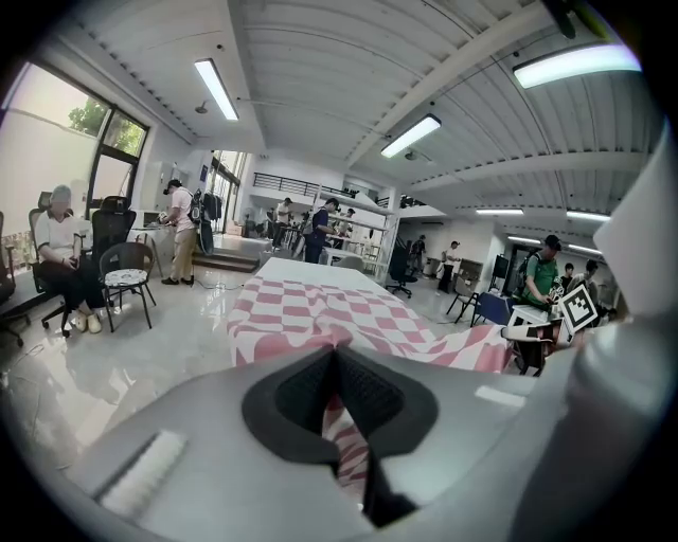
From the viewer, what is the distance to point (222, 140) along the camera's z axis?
261.3 centimetres

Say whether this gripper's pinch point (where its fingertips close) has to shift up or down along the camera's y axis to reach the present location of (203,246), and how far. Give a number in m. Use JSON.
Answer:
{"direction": "up", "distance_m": 0.328}

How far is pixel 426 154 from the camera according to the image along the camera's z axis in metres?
2.361

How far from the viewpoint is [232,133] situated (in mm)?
2533

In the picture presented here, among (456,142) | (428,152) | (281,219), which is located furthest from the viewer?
(281,219)

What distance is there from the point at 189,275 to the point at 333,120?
333.8cm

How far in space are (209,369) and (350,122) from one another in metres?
3.507

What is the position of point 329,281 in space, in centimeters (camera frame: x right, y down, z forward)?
(-1.8, 7.8, 86.1)

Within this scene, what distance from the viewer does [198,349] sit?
0.976 meters

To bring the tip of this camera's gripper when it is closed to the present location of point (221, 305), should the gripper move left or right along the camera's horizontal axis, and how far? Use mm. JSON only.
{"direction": "left", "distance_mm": 1365}

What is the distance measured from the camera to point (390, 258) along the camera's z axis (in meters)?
3.721

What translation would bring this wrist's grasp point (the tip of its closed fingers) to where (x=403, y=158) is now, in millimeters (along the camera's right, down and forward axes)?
(1429, -2293, 2653)

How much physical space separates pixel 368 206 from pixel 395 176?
1290 millimetres

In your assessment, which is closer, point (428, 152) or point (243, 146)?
point (428, 152)

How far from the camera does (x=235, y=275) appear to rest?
8.954 feet

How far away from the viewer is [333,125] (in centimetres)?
221.4

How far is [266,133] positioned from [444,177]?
3917mm

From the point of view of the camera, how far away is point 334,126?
7.353 feet

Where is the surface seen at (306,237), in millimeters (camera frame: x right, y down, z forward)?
(-441, -485, 2605)

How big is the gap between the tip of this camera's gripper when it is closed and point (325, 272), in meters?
0.925

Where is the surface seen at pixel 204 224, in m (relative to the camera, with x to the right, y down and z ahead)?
(-1.724, -0.564, 1.777)

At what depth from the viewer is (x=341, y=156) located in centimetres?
330.9

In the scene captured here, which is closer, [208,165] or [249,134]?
[249,134]

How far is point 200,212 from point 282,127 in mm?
2205

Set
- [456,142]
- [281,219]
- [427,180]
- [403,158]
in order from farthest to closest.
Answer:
[281,219] > [427,180] > [403,158] > [456,142]

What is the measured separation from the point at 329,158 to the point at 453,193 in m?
3.354
